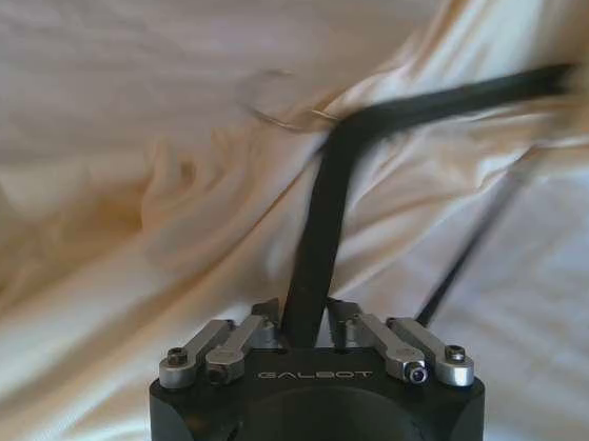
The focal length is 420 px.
straight-line distance the cream fabric near <152, 213> to the point at <34, 252> - 2.5 inches
lens-to-cream fabric near <152, 213> distance - 8.6 inches
the point at <138, 262> depth (from camera) - 8.0 inches
true distance the point at <15, 260> to the point at <135, 222> - 2.4 inches
the point at <187, 273> to the point at <216, 255> straight line - 0.7 inches
measured distance the point at <191, 242> to the point at <138, 262> - 1.1 inches
